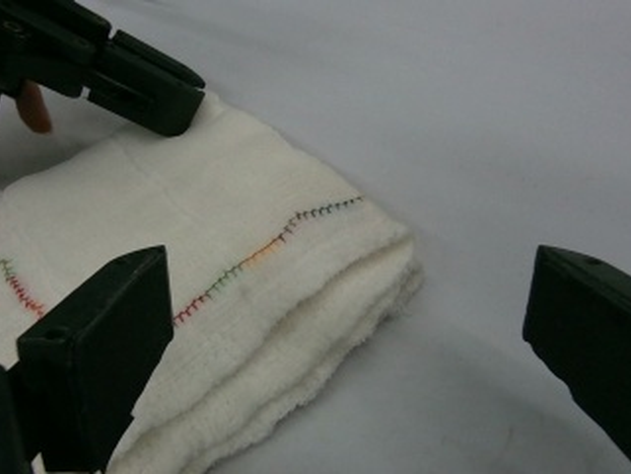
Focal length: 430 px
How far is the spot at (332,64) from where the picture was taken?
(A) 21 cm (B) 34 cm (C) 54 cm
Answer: A
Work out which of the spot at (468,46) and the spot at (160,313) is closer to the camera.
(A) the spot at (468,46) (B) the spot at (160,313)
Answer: B
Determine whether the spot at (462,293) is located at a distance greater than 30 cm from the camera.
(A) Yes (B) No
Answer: B
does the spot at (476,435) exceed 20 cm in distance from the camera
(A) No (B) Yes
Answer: A
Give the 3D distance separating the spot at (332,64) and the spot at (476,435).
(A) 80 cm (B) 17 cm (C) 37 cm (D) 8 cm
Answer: B
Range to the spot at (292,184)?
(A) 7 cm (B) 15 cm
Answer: B
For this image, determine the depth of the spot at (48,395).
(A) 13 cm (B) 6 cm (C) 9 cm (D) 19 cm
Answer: B
